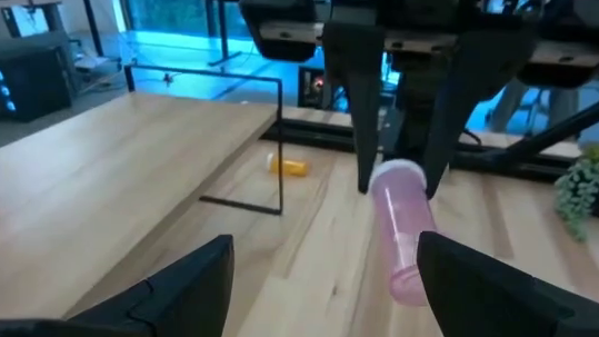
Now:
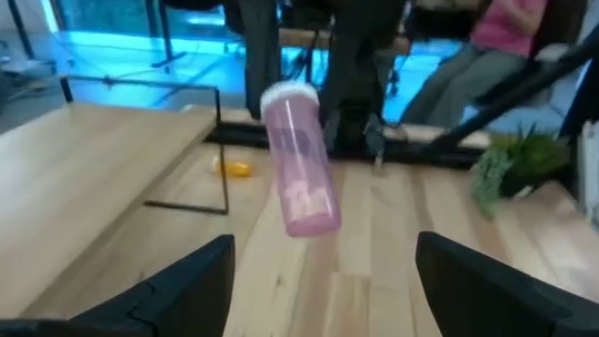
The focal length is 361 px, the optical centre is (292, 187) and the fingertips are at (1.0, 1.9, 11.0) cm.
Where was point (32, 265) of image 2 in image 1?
[82, 256]
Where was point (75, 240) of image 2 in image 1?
[127, 232]
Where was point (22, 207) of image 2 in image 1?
[77, 193]
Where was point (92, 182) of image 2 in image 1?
[149, 172]
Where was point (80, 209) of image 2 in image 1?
[135, 199]
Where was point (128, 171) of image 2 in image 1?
[185, 162]
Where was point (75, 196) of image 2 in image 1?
[130, 185]
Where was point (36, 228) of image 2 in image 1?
[88, 216]
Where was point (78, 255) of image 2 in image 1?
[129, 249]
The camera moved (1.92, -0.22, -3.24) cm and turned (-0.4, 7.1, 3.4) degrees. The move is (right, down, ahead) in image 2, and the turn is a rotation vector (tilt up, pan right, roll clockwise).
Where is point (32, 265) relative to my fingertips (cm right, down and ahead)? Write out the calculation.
In image 1: (82, 256)
Lens distortion: small
Corrected for the turn = (82, 256) rotated by (0.4, -7.1, -3.4) degrees = (23, 274)
Disparity in x = 23 - 32 = -9 px, too small to triangulate
Depth: about 21.5 cm
Right of the camera: about -15.7 cm
Down from the camera: about 4.7 cm
Offset = (right, down, depth) - fingertips = (-15.7, 4.7, 21.5) - (1.0, 1.9, 11.0) = (-16.7, 2.8, 10.5) cm
Between the fingers? no
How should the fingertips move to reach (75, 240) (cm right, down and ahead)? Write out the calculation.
In image 1: (127, 232)
Lens distortion: small
Corrected for the turn = (127, 232) rotated by (0.4, -7.1, -3.4) degrees = (73, 244)
Disparity in y = 244 - 240 = 4 px, too small to triangulate
Depth: about 23.6 cm
Right of the camera: about -14.4 cm
Down from the camera: about 3.5 cm
Offset = (right, down, depth) - fingertips = (-14.4, 3.5, 23.6) - (1.0, 1.9, 11.0) = (-15.4, 1.6, 12.6) cm
Between the fingers? no
